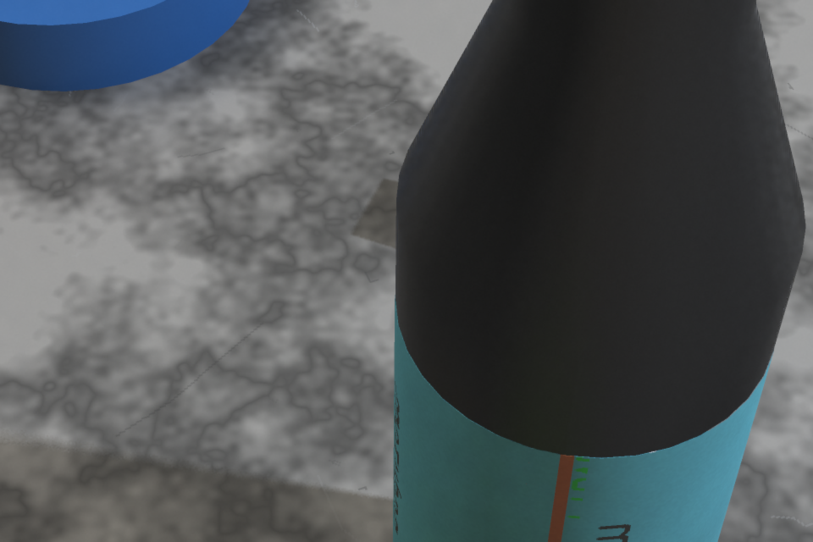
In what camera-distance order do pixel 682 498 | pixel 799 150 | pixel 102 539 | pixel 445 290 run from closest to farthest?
pixel 445 290 → pixel 682 498 → pixel 102 539 → pixel 799 150

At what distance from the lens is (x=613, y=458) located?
240 mm

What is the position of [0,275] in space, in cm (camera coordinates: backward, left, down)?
(-41.1, 10.2, 0.1)

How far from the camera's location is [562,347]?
22.2cm

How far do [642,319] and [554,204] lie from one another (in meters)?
0.02

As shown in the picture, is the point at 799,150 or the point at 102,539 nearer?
the point at 102,539

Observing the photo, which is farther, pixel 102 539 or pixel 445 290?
pixel 102 539

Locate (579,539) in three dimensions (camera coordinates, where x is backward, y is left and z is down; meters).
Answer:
(-0.257, -0.027, 0.042)

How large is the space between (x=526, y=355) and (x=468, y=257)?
0.02 metres

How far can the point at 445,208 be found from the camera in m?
0.23

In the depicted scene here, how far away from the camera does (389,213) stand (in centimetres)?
42.6

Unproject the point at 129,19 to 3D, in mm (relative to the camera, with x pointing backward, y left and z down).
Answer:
(-442, 74, -68)

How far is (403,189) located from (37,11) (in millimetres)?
231

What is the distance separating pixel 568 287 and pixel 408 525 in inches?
3.32

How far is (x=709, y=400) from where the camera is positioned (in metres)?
0.24

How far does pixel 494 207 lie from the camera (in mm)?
218

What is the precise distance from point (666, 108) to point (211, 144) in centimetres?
25.3

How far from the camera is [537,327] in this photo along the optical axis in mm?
222

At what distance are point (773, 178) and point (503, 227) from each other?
0.04 metres

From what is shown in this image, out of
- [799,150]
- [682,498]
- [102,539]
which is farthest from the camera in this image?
[799,150]

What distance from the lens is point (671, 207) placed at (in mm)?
211

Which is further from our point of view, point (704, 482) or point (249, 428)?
point (249, 428)

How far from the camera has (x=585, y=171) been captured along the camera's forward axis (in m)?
0.21
